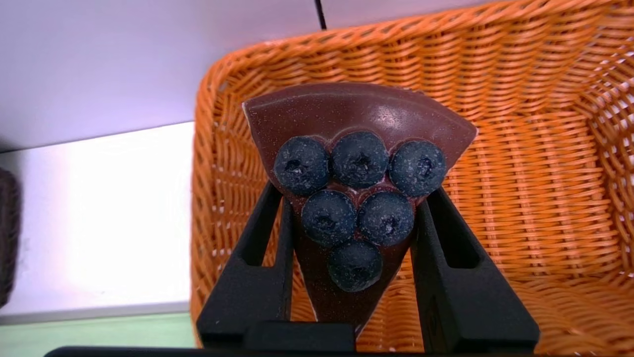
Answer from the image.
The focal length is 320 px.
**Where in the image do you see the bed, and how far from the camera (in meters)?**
not visible

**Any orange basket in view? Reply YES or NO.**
YES

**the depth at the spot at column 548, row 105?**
0.243 m

